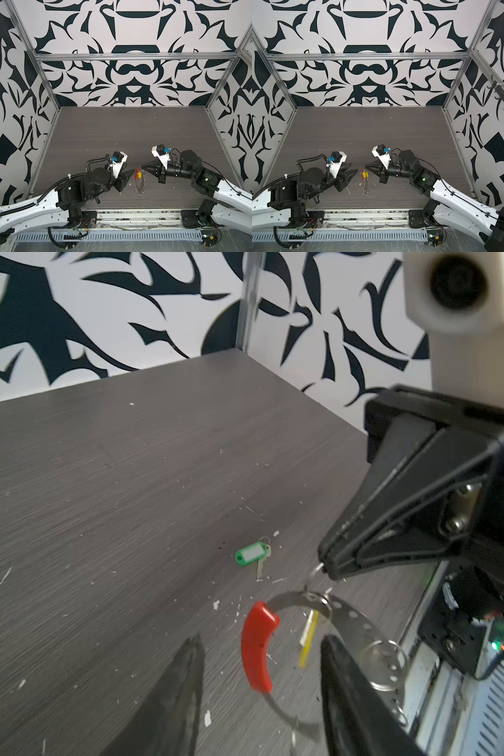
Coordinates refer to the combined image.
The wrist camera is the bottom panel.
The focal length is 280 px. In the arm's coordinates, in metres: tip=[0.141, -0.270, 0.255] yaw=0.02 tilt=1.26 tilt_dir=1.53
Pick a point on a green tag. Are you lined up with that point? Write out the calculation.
Green tag: pixel (252, 554)
Spot straight below the gripper: (206, 747)
Error right in the picture: about 0.040 m
Error up in the picture: about 0.195 m
Picture right, in the arm's axes = (cos(yaw), sin(yaw)) = (cos(0.02), sin(0.02)) = (1.000, 0.020)
Picture up, in the arm's axes = (-sin(yaw), cos(yaw)) = (-0.020, 1.000)
Move = error right * picture right + error up * picture up = 0.040 * (1.000, 0.020) + 0.195 * (-0.020, 1.000) = (0.036, 0.196) m
Goal = tip + move = (0.141, -0.270) + (0.036, 0.196) = (0.177, -0.074) m
Length of the move = sqrt(0.036^2 + 0.196^2) = 0.199 m
Lined up (within 0.02 m)? 0.199 >= 0.02, so no
